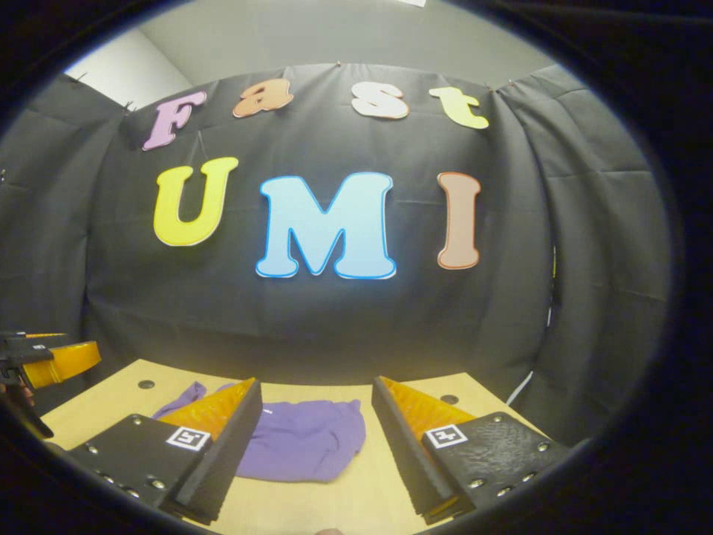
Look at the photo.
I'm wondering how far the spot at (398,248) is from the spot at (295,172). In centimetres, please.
approximately 35.9 cm
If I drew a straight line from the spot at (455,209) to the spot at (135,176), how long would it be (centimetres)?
approximately 107.8 cm
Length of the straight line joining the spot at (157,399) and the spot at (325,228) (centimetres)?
approximately 67.4 cm
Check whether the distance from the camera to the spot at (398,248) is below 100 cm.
yes
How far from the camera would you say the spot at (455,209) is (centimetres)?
approximately 60.2 cm
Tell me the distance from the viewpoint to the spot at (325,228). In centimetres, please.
approximately 57.1 cm
